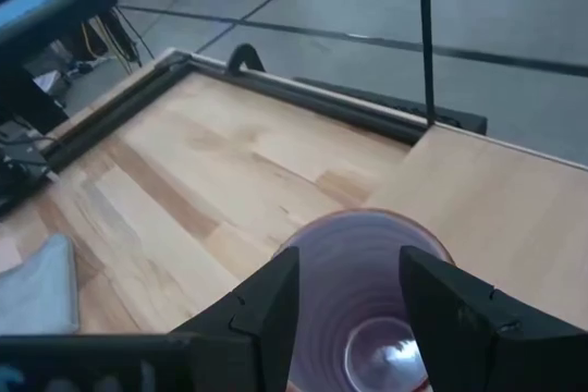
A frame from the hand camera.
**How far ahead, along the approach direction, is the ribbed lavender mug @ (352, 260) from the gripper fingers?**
65 millimeters

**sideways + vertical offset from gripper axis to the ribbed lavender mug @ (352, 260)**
right by 8 millimeters; down by 39 millimeters

